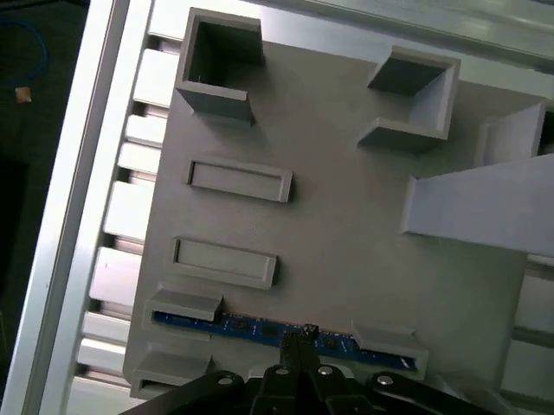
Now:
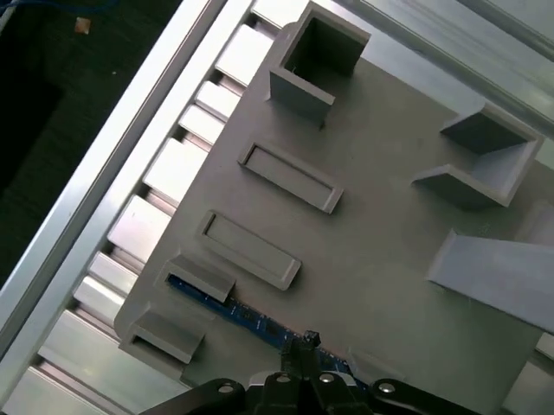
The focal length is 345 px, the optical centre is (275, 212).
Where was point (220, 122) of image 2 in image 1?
[157, 150]
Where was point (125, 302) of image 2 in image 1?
[126, 350]
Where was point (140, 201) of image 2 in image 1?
[108, 251]
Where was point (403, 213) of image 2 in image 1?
[359, 177]
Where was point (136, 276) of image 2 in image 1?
[129, 322]
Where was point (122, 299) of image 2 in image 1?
[124, 348]
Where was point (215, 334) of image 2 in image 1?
[221, 351]
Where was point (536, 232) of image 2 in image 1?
[490, 151]
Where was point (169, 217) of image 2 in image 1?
[140, 257]
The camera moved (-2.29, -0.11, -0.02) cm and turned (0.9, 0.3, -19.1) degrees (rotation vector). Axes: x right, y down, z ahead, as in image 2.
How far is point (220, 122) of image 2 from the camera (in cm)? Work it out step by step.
Match in image 1: (157, 150)
Lens distortion: small
Corrected for the turn = (157, 150) rotated by (-0.9, -0.3, 19.1) degrees = (181, 120)
Disparity in x = 181 - 220 = -39 px
Pixels from centre = 181 - 275 = -94 px
Depth = (focal length * move right - pixels from centre * move ahead) / disparity = (345 * (-2.29) - (-94) * (-0.02)) / (-39) = (-790.05 - 1.88) / (-39) = -791.93 / (-39) = 20.3 cm
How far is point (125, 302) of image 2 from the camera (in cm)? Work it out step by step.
Match in image 1: (126, 350)
Lens distortion: small
Corrected for the turn = (126, 350) rotated by (-0.9, -0.3, 19.1) degrees = (85, 299)
Disparity in x = 85 - 125 = -40 px
Pixels from centre = 85 - 275 = -190 px
Depth = (focal length * move right - pixels from centre * move ahead) / disparity = (345 * (-2.29) - (-190) * (-0.02)) / (-40) = (-790.05 - 3.8) / (-40) = -793.85 / (-40) = 19.8 cm
